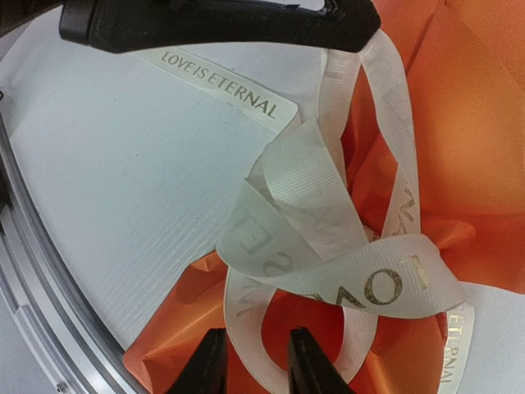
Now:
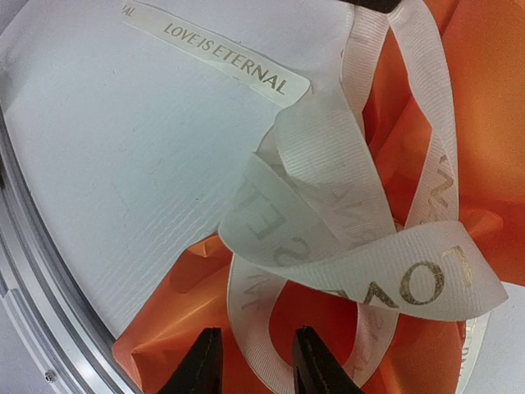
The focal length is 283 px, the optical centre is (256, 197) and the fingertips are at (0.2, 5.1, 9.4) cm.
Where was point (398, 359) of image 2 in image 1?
[383, 359]
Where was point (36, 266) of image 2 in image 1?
[47, 284]
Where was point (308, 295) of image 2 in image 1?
[300, 302]
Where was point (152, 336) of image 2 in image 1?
[161, 343]
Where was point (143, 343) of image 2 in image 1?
[153, 350]
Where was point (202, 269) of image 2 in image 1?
[204, 282]
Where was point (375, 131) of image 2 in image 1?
[354, 154]
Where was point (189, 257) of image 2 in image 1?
[192, 272]
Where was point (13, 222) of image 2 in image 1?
[23, 241]
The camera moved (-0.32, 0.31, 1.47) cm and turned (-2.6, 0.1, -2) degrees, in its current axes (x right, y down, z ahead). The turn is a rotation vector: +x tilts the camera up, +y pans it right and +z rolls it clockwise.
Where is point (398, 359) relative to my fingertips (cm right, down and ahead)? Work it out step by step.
In image 1: (383, 359)
Lens distortion: too large to triangulate
Estimated depth ≈ 8.1 cm
Right of the camera ≈ 5.1 cm
Down from the camera ≈ 5.8 cm
Offset = (right, down, depth) - fingertips = (5.1, 5.8, 8.1) - (0.2, 5.1, 9.4) = (4.9, 0.7, -1.3) cm
Is that point where the fingertips would close? maybe
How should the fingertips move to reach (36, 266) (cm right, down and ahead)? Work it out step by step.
In image 1: (47, 284)
Lens distortion: too large to triangulate
Estimated depth ≈ 18.0 cm
Right of the camera ≈ -18.2 cm
Down from the camera ≈ 5.7 cm
Offset = (right, down, depth) - fingertips = (-18.2, 5.7, 18.0) - (0.2, 5.1, 9.4) = (-18.4, 0.6, 8.6) cm
Is that point where the fingertips would close? no
